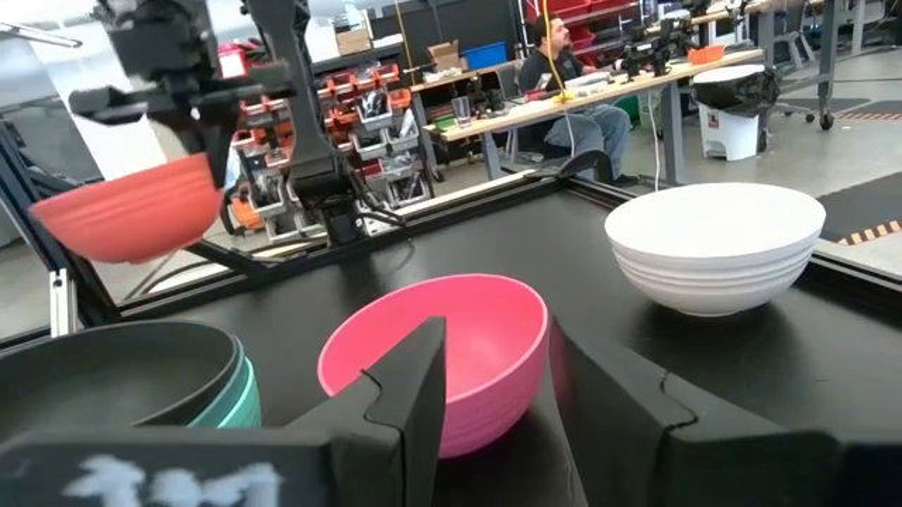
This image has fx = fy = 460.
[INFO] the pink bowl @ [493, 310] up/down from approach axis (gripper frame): 10.4 cm down
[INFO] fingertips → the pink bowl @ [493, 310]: 23.4 cm
